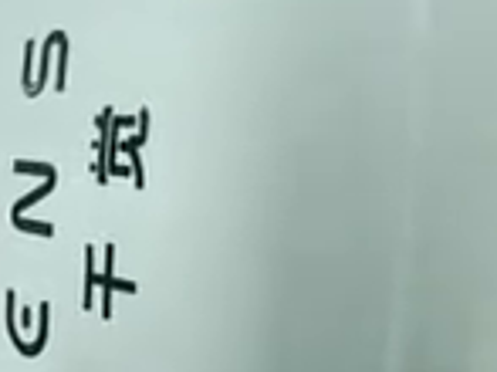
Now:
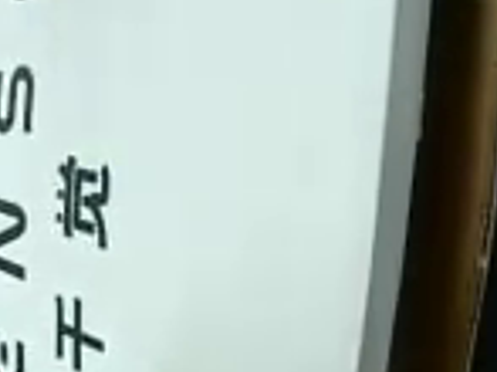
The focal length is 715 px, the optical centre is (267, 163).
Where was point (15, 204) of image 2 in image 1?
[44, 163]
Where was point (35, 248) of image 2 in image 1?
[65, 203]
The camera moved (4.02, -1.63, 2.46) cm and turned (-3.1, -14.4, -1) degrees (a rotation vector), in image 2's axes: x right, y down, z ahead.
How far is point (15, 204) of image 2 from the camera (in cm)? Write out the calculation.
Match in image 1: (44, 163)
Lens distortion: too large to triangulate
Estimated depth ≈ 14.3 cm
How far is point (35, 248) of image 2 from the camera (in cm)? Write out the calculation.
Match in image 1: (65, 203)
Lens distortion: too large to triangulate
Estimated depth ≈ 13.9 cm
